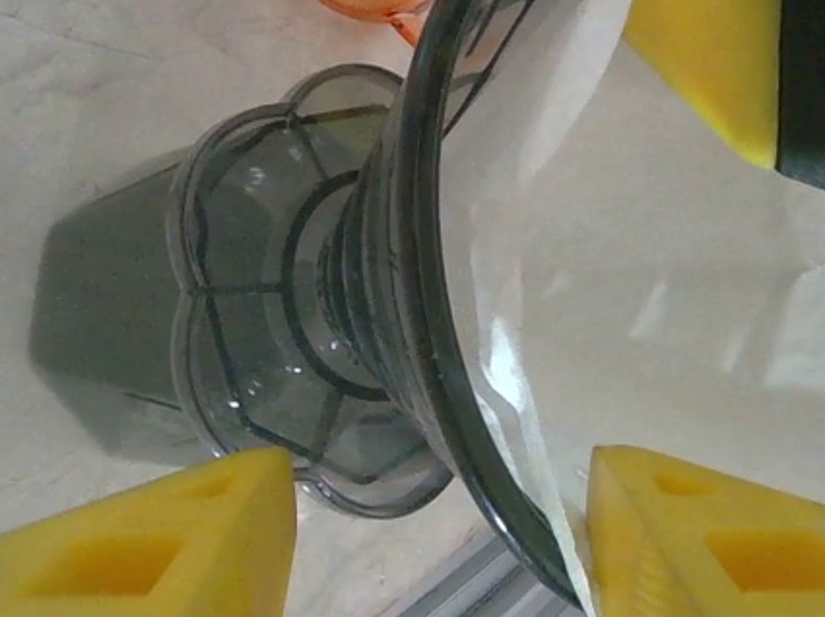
Input: To set a cup at the far left of the pair in the image, next to which object should it go, the dripper at pixel 309,371 or the white coffee filter at pixel 657,292?
Output: the dripper
Input: If the image were rotated 180 degrees, which side of the dripper at pixel 309,371 would the white coffee filter at pixel 657,292 be on, left or right?
Output: left
